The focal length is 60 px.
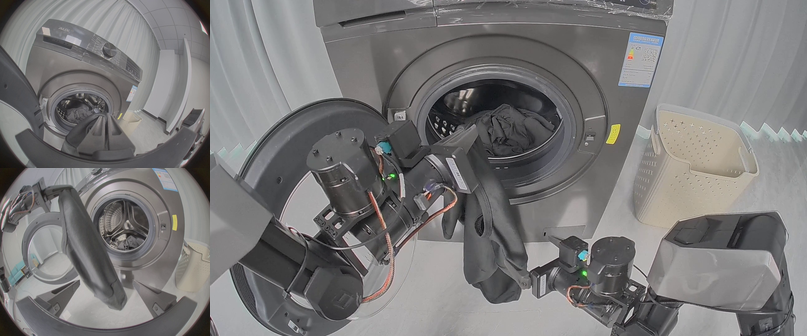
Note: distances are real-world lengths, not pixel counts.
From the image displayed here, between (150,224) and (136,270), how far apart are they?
0.791ft

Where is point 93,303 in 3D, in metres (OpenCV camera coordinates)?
(-0.093, 0.423, 0.359)

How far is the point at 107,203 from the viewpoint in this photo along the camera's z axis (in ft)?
0.71

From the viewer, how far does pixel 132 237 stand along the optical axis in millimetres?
399

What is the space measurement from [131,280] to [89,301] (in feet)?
1.27

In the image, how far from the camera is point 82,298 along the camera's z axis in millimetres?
411

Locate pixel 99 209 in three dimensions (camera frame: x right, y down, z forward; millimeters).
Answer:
(-27, -216, 247)

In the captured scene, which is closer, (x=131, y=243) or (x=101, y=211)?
(x=101, y=211)

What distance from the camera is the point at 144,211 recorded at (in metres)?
0.15

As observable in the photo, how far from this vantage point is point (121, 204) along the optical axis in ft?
1.31

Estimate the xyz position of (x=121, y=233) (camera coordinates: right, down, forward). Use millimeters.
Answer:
(164, -181, 528)

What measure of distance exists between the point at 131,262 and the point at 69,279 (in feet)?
1.31

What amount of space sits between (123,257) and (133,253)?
0.06 metres

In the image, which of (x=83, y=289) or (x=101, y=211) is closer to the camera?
(x=101, y=211)

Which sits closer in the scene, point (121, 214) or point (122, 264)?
point (122, 264)

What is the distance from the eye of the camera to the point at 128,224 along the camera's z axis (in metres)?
0.45

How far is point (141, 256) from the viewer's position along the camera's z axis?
0.24 m

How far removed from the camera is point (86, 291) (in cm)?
48.2

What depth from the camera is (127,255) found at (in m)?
0.30

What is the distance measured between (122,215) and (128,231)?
0.527ft

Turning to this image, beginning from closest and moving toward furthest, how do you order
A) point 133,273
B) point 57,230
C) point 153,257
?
point 153,257 < point 57,230 < point 133,273

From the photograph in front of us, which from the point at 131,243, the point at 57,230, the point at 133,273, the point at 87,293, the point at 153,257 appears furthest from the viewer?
the point at 87,293

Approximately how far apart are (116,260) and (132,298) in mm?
332
